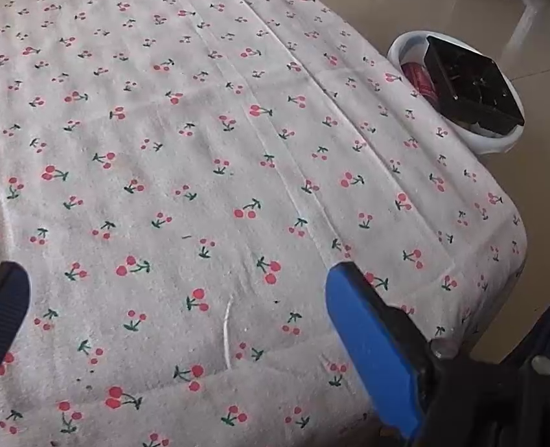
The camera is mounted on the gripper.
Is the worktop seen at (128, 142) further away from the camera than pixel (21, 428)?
yes
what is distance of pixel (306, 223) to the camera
25.3 centimeters
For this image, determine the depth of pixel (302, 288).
22.9 centimeters
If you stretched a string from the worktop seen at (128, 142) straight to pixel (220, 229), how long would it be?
9.1 centimeters
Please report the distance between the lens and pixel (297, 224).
25.1 centimeters
